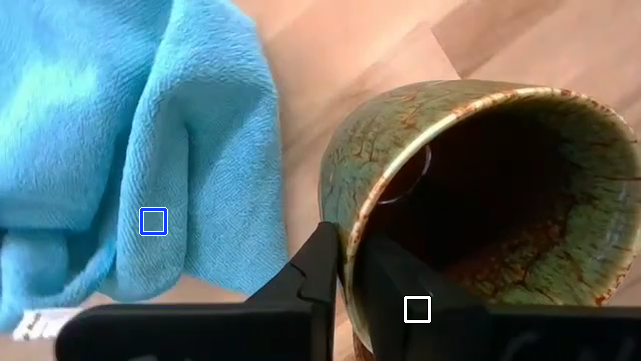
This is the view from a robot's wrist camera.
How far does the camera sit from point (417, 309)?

Approximately 2.2 inches.

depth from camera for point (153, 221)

Approximately 6.6 inches.

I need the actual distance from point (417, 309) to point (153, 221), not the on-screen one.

Approximately 6.0 inches.

